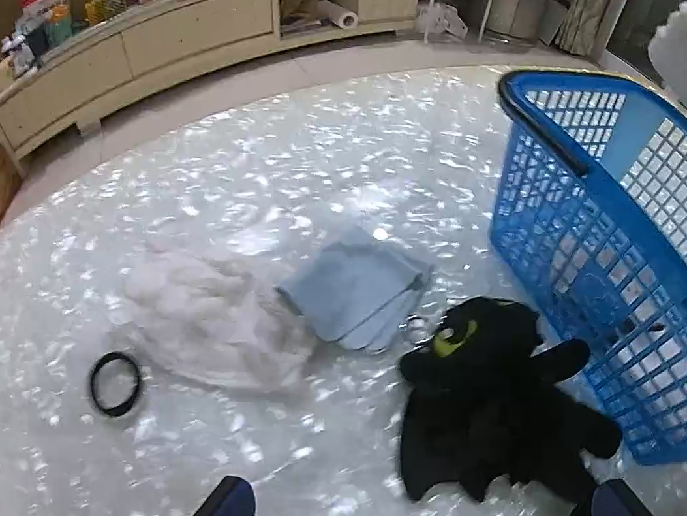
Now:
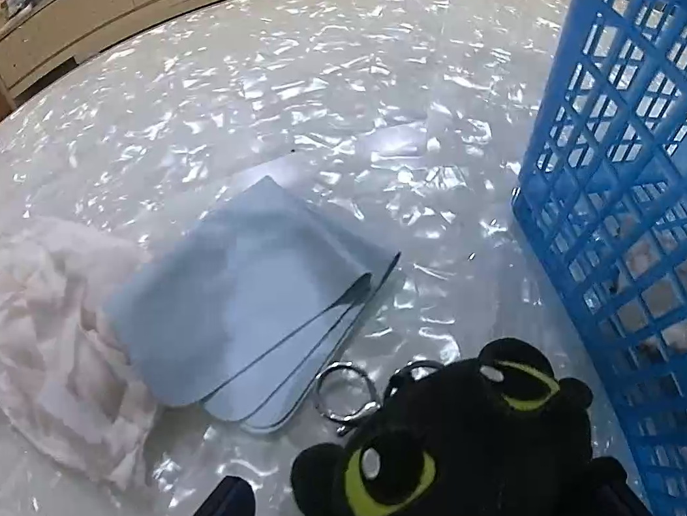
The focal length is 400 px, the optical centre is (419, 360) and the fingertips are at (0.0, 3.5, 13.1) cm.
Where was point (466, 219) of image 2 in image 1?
[465, 245]
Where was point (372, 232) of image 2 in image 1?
[416, 255]
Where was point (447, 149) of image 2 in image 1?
[448, 207]
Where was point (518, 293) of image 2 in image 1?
[497, 281]
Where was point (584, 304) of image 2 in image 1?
[531, 280]
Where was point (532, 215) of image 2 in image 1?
[500, 241]
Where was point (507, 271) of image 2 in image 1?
[491, 270]
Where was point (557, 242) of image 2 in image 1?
[516, 253]
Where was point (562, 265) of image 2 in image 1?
[518, 263]
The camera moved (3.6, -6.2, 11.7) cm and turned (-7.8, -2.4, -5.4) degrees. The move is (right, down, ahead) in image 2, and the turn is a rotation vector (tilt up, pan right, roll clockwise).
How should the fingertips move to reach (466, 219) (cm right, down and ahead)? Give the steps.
In image 1: (465, 245)
Lens distortion: small
Without the rotation = (465, 245) rotated by (7.8, 2.4, 5.4) degrees = (499, 188)
Parallax in x = 499 - 466 = 33 px
Pixels from centre = 499 - 419 = 80 px
Depth = (focal length · move right - pixels from centre · move ahead) / parallax = (400 · 3.6 - 80 · 11.7) / 33 = (1440 - 936) / 33 = 504 / 33 = 15.3 cm
Right of the camera ≈ 1.9 cm
Down from the camera ≈ -5.7 cm
Offset = (right, down, depth) - fingertips = (1.9, -5.7, 15.3) - (0.0, 3.5, 13.1) = (1.9, -9.2, 2.2) cm
Between the fingers? no
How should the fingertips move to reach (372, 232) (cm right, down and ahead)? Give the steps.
In image 1: (416, 255)
Lens distortion: small
Without the rotation = (416, 255) rotated by (7.8, 2.4, 5.4) degrees = (446, 195)
Parallax in x = 446 - 372 = 74 px
Pixels from centre = 446 - 419 = 27 px
Depth = (focal length · move right - pixels from centre · move ahead) / parallax = (400 · 3.6 - 27 · 11.7) / 74 = (1440 - 315.9) / 74 = 1124.1 / 74 = 15.2 cm
Right of the camera ≈ -1.8 cm
Down from the camera ≈ -5.1 cm
Offset = (right, down, depth) - fingertips = (-1.8, -5.1, 15.2) - (0.0, 3.5, 13.1) = (-1.8, -8.6, 2.1) cm
Between the fingers? no
